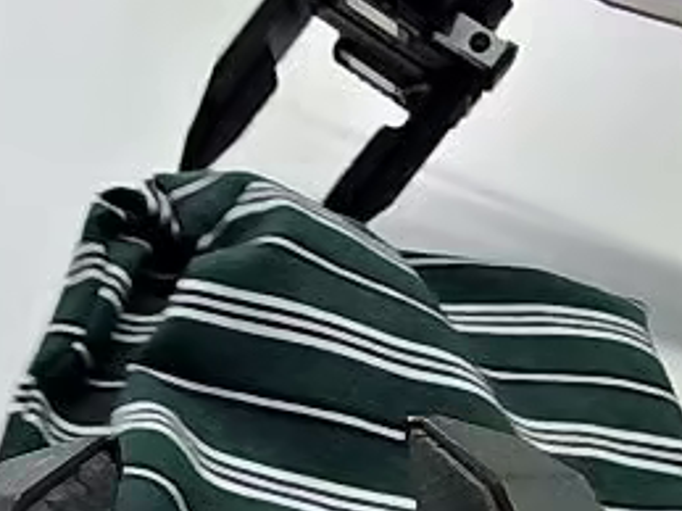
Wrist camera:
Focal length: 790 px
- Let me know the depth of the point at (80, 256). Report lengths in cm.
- 23.3 cm.
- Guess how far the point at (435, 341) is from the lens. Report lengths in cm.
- 23.3 cm.
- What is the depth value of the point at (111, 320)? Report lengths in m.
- 0.216 m.
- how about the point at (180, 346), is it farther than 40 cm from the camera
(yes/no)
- No.
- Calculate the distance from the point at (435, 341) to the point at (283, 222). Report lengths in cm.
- 5.5 cm.
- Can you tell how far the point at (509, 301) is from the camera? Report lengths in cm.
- 29.1 cm.
